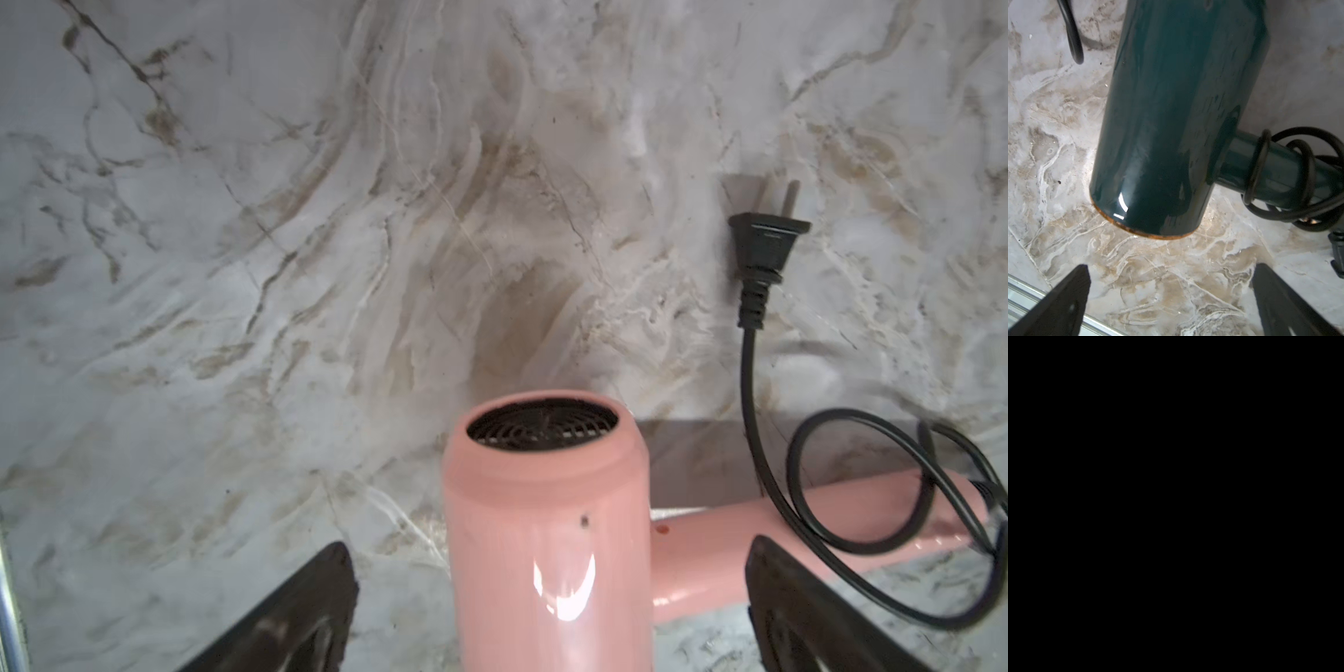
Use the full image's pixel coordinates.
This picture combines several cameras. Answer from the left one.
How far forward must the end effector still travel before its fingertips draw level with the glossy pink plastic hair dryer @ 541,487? 2.0 centimeters
